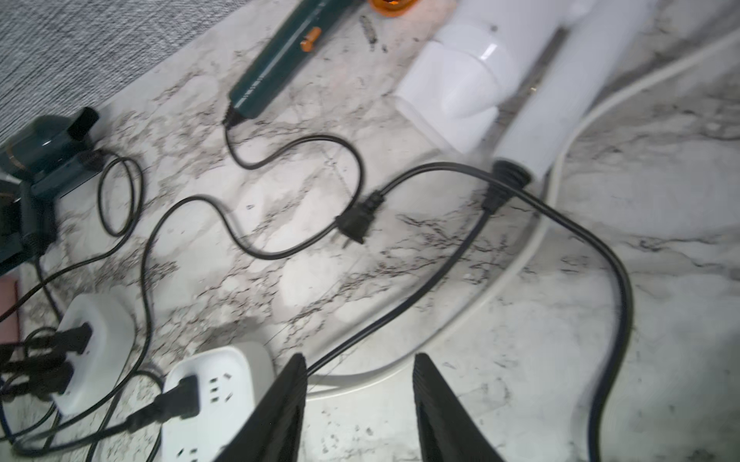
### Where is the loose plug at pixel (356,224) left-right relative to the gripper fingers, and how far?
I'd say 0.005 m left.

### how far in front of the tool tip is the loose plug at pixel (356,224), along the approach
The loose plug at pixel (356,224): 0.119 m.

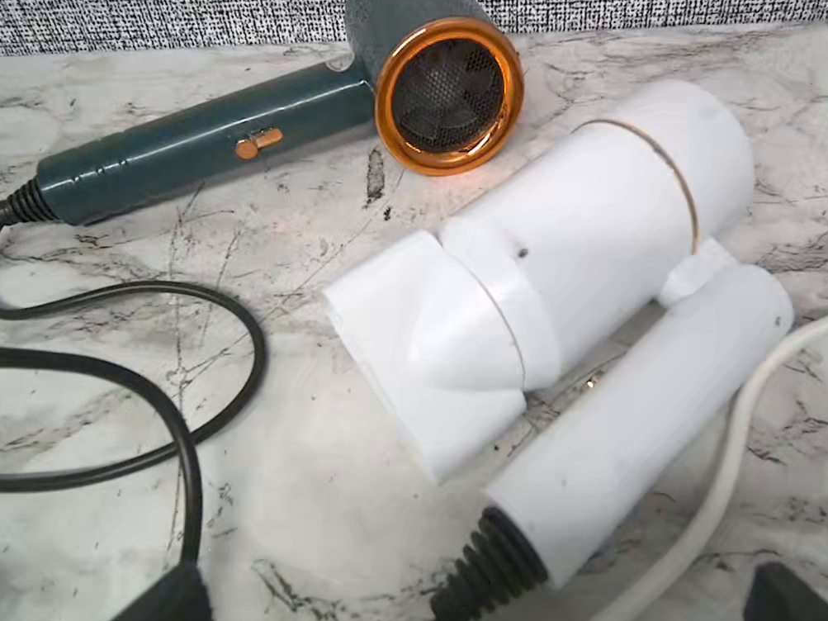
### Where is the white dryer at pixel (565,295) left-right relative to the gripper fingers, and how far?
I'd say 0.024 m right.

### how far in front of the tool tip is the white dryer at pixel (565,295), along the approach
The white dryer at pixel (565,295): 0.086 m.

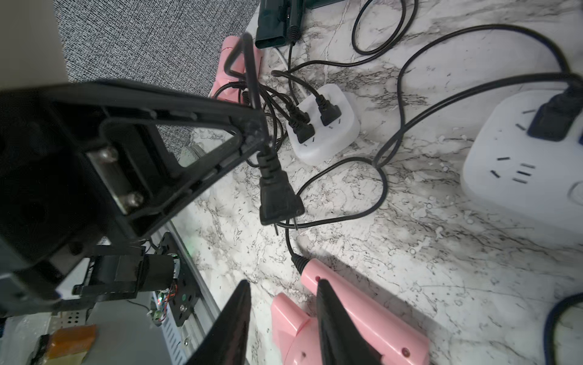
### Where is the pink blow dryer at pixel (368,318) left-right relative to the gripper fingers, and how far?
I'd say 0.077 m right.

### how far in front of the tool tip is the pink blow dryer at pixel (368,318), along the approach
The pink blow dryer at pixel (368,318): 0.052 m.

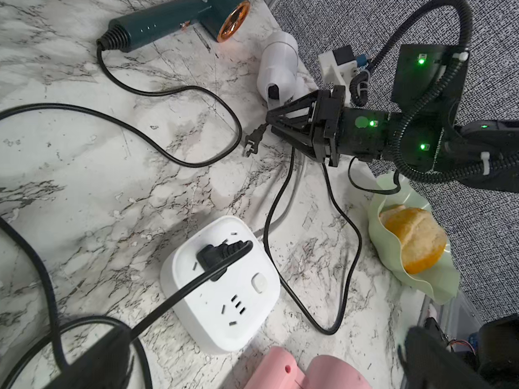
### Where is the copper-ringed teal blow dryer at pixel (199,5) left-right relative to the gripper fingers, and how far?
I'd say 0.087 m left.

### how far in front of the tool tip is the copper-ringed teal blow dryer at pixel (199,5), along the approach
The copper-ringed teal blow dryer at pixel (199,5): 0.393 m.

